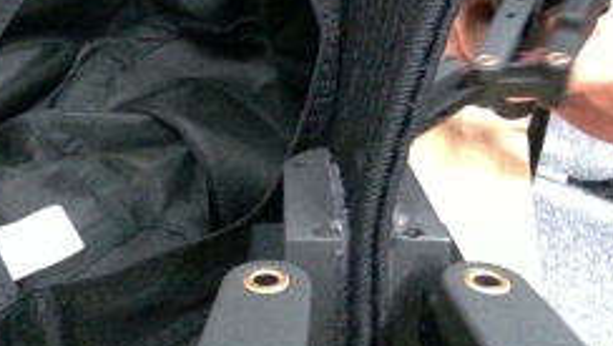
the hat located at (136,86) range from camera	25.1 centimeters
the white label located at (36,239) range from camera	20.8 centimeters
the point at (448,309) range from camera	6.8 centimeters
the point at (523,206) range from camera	29.6 centimeters
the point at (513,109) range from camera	23.9 centimeters
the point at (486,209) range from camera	28.7 centimeters
